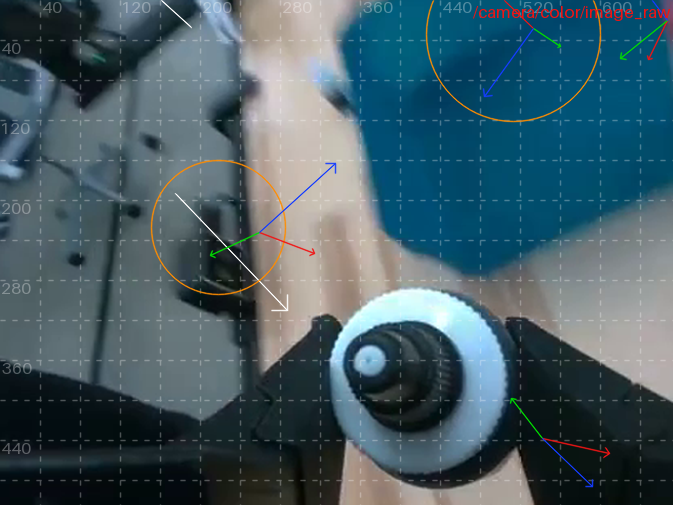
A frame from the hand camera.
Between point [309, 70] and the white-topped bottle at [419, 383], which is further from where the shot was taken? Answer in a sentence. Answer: Of the pair the white-topped bottle at [419, 383] and point [309, 70], the one farther out is point [309, 70].
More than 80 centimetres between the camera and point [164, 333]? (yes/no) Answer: Yes
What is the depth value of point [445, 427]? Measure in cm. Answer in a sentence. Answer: Relative to the camera, point [445, 427] sits at a depth of 7.9 centimetres.
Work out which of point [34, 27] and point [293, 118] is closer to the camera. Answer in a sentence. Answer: Between point [34, 27] and point [293, 118], the one closer to the camera is point [293, 118].
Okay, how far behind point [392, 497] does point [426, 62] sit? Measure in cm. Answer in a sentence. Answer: From the camera, point [426, 62] is more distant than point [392, 497] by 10.2 centimetres.
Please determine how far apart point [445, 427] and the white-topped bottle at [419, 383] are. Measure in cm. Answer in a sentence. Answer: The distance from point [445, 427] to the white-topped bottle at [419, 383] is 0.9 centimetres.
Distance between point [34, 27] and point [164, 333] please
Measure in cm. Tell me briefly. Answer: As the crow flies, point [34, 27] to point [164, 333] is 134.5 centimetres.
